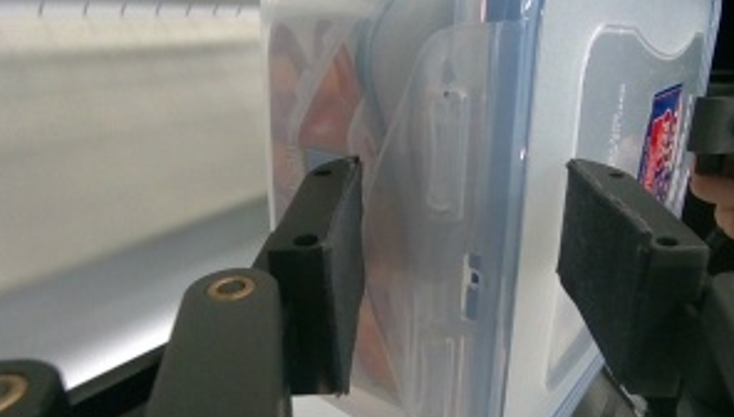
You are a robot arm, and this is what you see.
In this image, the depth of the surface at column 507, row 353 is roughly 0.129 metres.
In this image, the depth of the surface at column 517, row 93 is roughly 0.103 metres.
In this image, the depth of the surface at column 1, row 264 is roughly 0.270 metres.
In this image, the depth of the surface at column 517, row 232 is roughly 0.119 metres.
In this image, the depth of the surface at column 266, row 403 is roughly 0.058 metres.
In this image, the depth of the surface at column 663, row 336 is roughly 0.079 metres.
